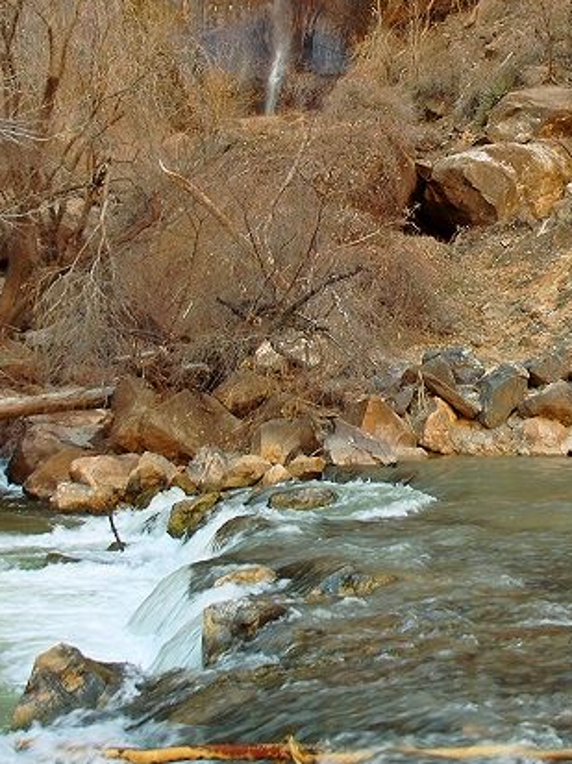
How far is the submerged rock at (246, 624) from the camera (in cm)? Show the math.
Edge pixels: (201, 654), (286, 603)
Actual span ≈ 41.6 cm
Span in pixels = √((286 - 201)² + (654 - 603)²) = 99 px
Focal length ≈ 1120 px
Distance from the camera = focal length · actual span / span in pixels = 1120 · 41.6 / 99 = 470.6 cm
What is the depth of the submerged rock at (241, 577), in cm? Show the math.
Edge pixels: (215, 579), (276, 577)
Actual span ≈ 29.5 cm
Span in pixels = √((276 - 215)² + (579 - 577)²) = 61 px
Distance from the camera = focal length · actual span / span in pixels = 1120 · 29.5 / 61 = 541.6 cm
